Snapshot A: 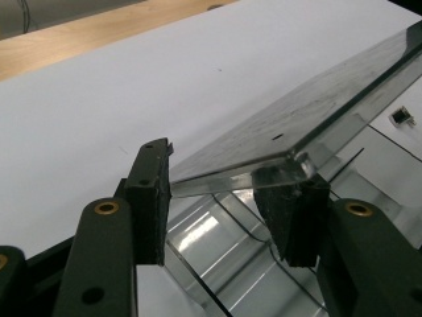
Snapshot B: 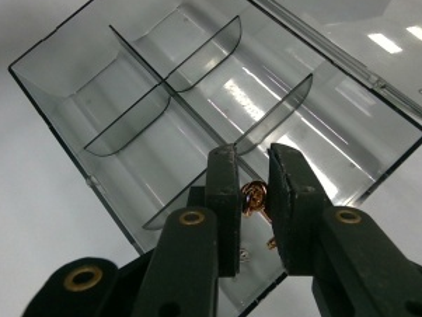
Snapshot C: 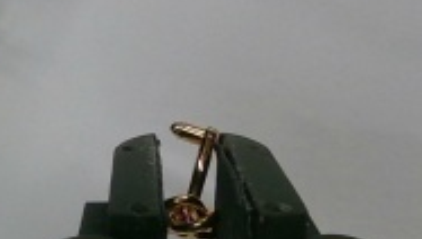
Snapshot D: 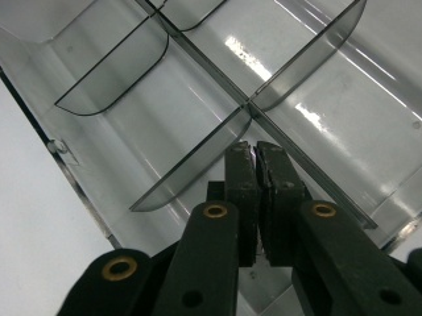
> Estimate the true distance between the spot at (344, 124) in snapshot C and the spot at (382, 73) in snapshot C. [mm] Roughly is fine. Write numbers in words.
Nineteen millimetres.
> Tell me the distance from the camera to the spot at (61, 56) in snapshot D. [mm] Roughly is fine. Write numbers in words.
One hundred sixty-three millimetres.
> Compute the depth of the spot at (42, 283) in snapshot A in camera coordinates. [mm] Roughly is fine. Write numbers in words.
Sixty-two millimetres.
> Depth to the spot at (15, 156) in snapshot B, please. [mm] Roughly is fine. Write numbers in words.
Two hundred twenty millimetres.
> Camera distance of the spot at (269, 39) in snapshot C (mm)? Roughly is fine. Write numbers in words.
One hundred sixty millimetres.
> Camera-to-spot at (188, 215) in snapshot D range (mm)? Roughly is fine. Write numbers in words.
One hundred twenty-six millimetres.
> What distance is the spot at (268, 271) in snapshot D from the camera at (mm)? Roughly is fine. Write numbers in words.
One hundred eleven millimetres.
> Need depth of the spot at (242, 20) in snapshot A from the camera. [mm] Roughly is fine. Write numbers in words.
Three hundred ninety-five millimetres.
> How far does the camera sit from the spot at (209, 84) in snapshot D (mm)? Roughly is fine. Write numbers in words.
One hundred thirty-five millimetres.
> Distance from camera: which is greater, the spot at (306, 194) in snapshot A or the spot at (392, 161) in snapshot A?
The spot at (392, 161) in snapshot A.
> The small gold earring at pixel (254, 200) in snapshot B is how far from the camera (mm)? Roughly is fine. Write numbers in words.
Ninety-one millimetres.
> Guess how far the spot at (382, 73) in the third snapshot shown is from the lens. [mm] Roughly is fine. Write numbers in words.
One hundred fifty-two millimetres.
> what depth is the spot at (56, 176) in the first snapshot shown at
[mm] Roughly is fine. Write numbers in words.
Two hundred twelve millimetres.
